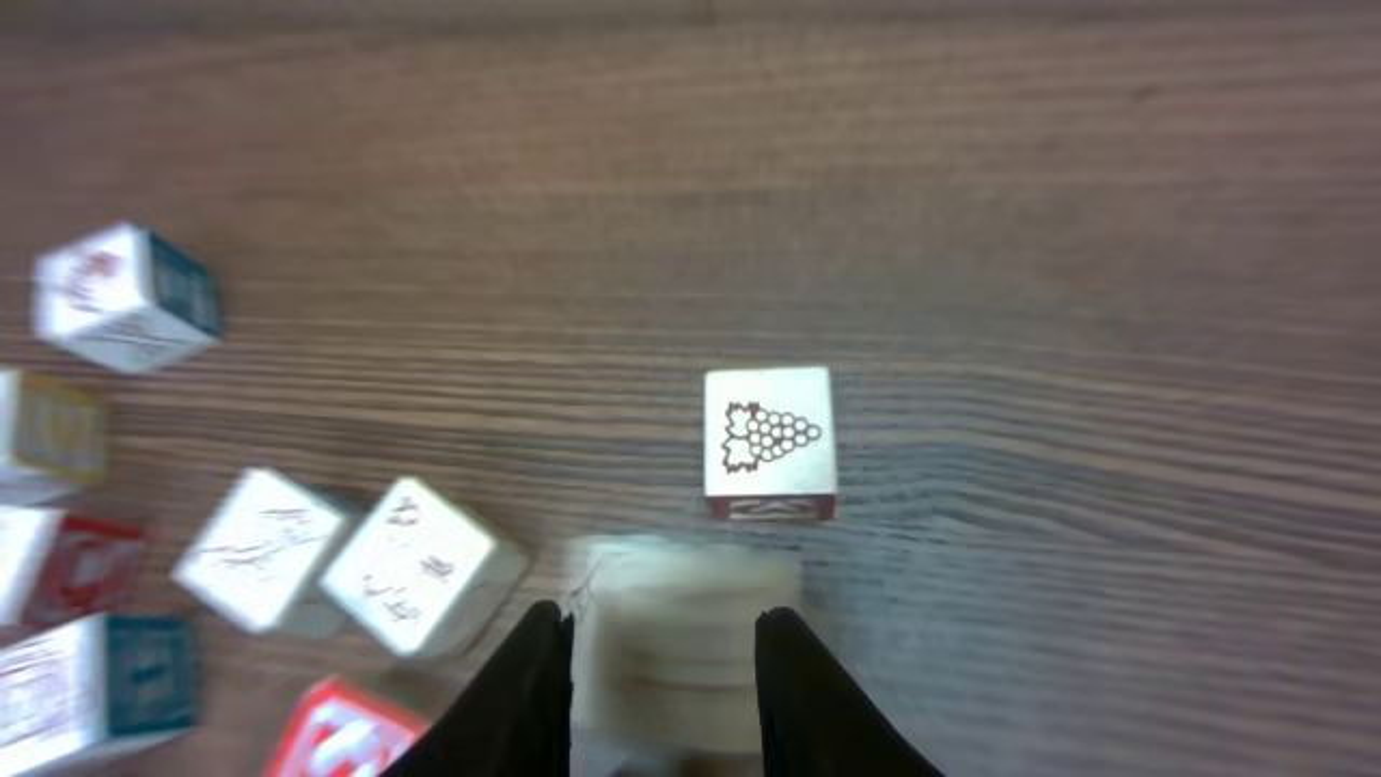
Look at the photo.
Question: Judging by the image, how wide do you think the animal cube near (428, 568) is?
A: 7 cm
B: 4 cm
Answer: B

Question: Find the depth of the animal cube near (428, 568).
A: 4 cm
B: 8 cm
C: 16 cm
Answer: C

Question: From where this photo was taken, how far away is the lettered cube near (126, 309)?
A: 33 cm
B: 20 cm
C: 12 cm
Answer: B

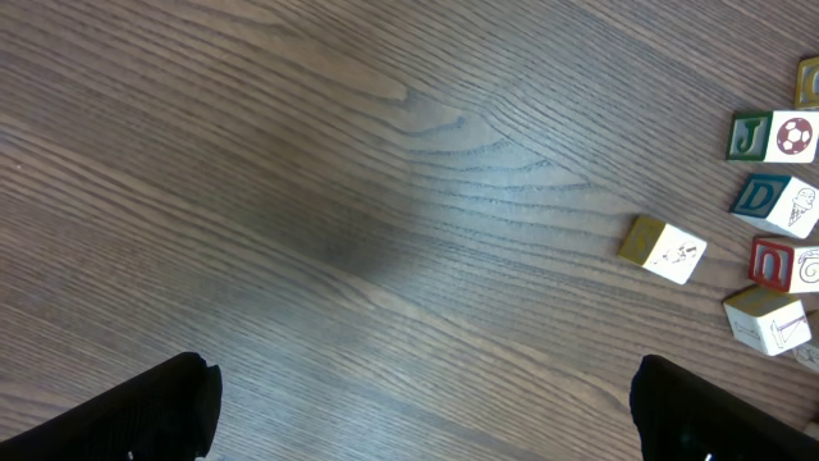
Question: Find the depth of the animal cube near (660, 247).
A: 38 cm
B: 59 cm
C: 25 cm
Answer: C

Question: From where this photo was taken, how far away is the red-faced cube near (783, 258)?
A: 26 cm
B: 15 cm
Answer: A

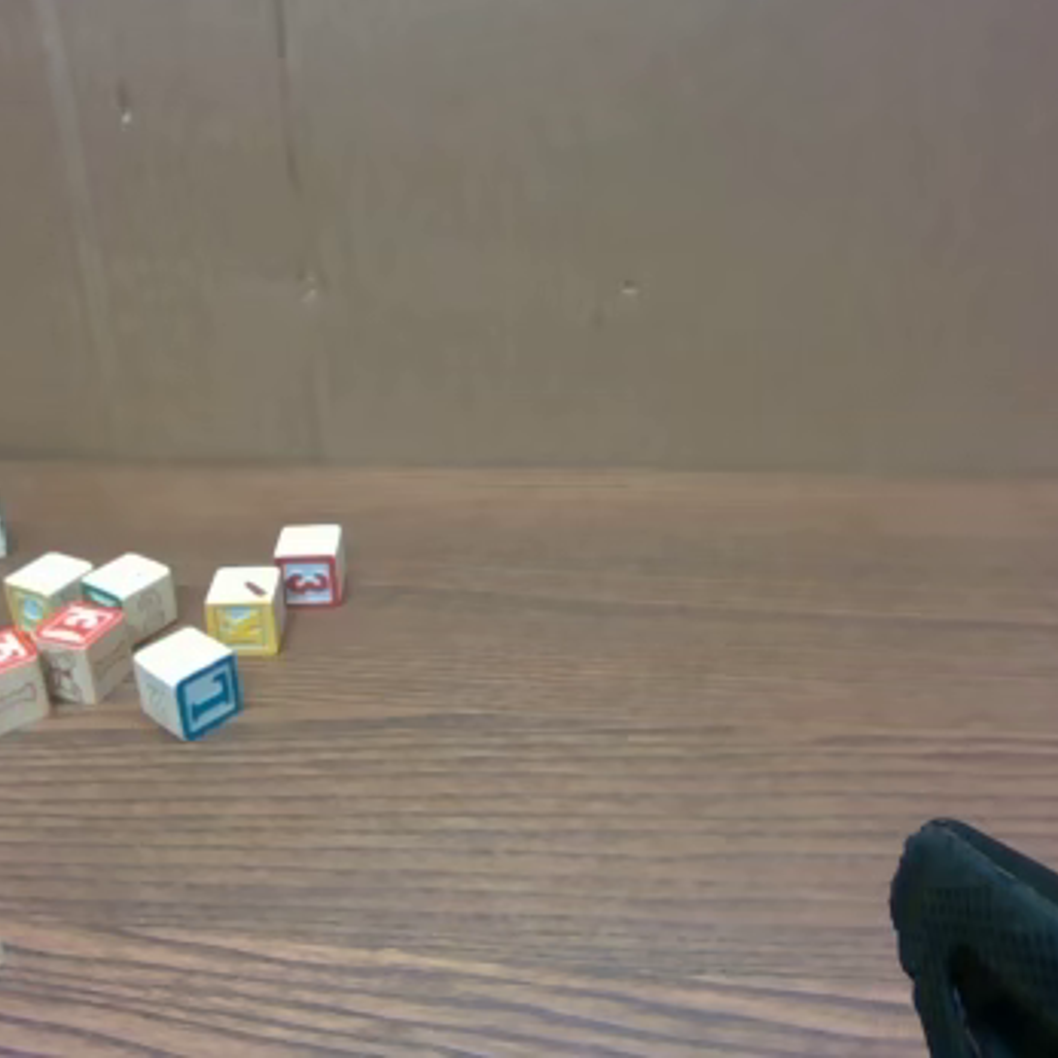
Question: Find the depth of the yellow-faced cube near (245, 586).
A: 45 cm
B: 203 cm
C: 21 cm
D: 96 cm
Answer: A

